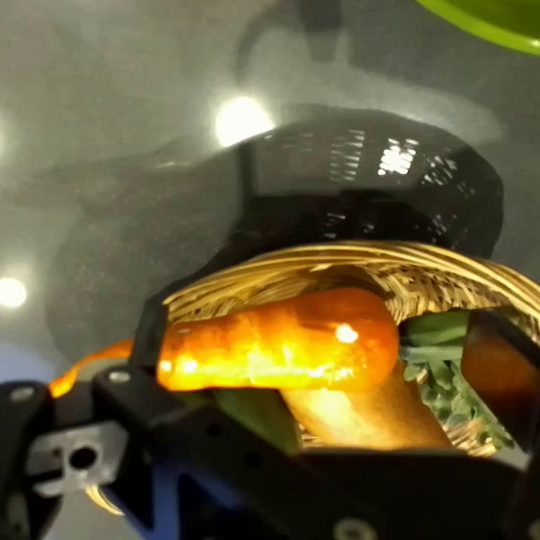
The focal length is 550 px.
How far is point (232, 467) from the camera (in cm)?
8.3
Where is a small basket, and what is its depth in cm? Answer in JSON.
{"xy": [430, 287], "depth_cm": 26.9}
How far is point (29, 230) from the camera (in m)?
0.281
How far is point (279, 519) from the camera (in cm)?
7.1
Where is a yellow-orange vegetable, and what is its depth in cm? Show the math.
Pixel: (313, 340)
Edge pixels: (277, 302), (277, 388)
Span in the image = 388 - 302 = 86 px
Physical span ~ 3.3 cm
Depth = focal length * physical span / span in the image = 550 * 3.3 / 86 = 21.1 cm
